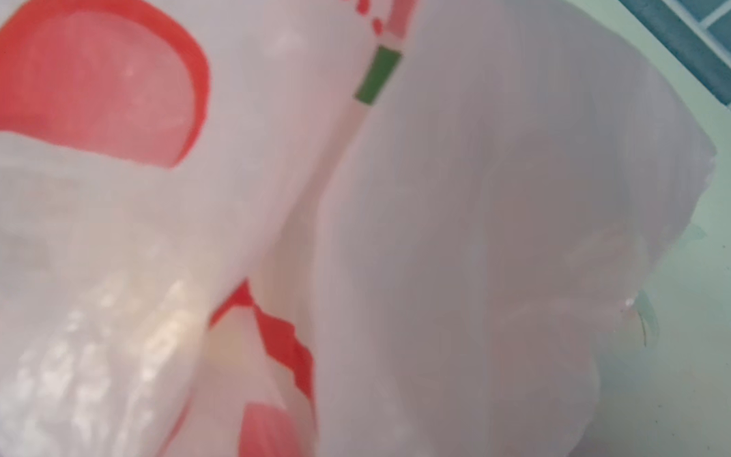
- How far away does the surface at (4,31) sit from the point where this was shot?
[A] 76 mm
[B] 160 mm
[C] 110 mm
- A
- Say the depth of the surface at (676,64).
[A] 394 mm
[B] 731 mm
- A
- Which one is deeper in the image, the surface at (62,73) or the surface at (677,278)?
[A] the surface at (677,278)
[B] the surface at (62,73)
- A
- Estimate the real-world distance between the surface at (67,106) and the surface at (676,64).
[A] 449 mm
[B] 223 mm
[C] 904 mm
- A
- In terms of distance from the camera, by what margin does the surface at (695,1) exceed the surface at (67,106)?
[A] 317 mm
[B] 157 mm
- A
- At what distance from the camera does the surface at (169,76) appear?
[A] 72 mm
[B] 117 mm
[C] 44 mm
- A
